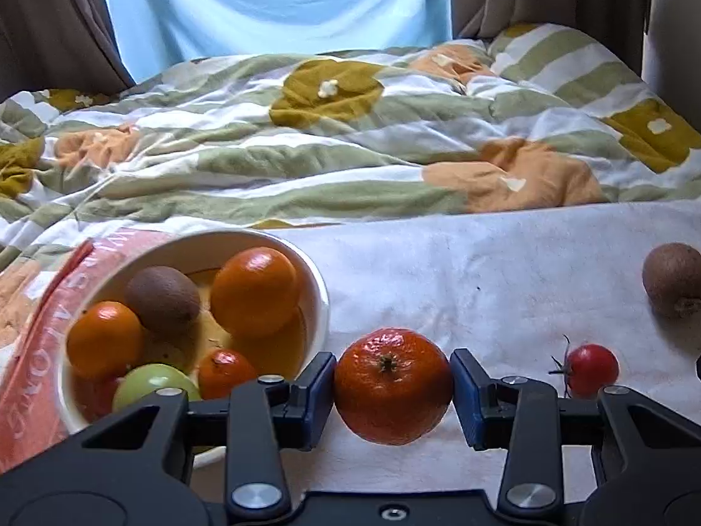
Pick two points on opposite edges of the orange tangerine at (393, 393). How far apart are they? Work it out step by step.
Real size ≈ 3.6 cm
Endpoints: (393, 327), (393, 445)
Size in pixels = 445 - 327 = 118 px
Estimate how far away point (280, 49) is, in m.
1.408
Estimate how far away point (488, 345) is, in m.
0.290
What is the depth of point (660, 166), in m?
0.724
